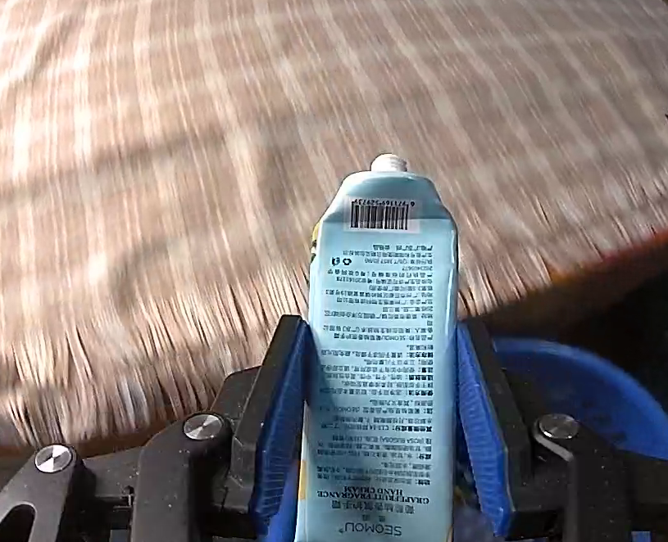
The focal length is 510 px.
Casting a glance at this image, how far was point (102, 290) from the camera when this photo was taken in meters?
0.208

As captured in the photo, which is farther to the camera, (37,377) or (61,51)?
(61,51)

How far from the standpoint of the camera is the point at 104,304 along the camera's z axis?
206 mm

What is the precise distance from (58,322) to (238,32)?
197 mm

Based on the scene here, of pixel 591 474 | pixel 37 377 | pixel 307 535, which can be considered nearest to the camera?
pixel 591 474

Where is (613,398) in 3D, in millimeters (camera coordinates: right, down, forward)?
(165, 82, 265)

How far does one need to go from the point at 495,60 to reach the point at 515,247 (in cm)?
13.5

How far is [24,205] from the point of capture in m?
0.219

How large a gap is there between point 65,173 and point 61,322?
7.8cm

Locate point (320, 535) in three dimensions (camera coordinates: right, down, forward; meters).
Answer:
(-0.004, 0.063, 0.107)

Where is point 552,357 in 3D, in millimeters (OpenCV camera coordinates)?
(122, 52, 265)

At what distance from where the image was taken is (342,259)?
123mm

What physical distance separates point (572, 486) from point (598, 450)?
0.033 ft

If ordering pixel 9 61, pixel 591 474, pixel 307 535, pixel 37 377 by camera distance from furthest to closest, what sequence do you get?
1. pixel 9 61
2. pixel 37 377
3. pixel 307 535
4. pixel 591 474

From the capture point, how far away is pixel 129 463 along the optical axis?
7.8 cm

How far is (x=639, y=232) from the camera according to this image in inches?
9.87

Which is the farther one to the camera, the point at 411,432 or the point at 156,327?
the point at 156,327

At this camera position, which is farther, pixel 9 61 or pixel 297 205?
pixel 9 61

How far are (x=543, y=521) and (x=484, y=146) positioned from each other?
8.97 inches

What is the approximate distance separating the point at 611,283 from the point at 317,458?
234 mm

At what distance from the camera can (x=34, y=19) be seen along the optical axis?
277 mm

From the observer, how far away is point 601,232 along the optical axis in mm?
247

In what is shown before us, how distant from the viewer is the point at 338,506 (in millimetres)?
108
